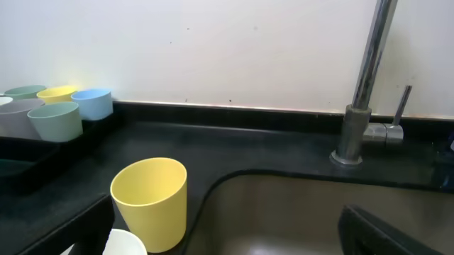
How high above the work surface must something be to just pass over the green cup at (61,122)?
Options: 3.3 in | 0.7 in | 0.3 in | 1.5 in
3.3 in
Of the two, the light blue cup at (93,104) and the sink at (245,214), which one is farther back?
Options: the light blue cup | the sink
the light blue cup
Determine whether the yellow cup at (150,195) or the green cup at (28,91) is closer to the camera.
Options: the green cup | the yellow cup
the yellow cup
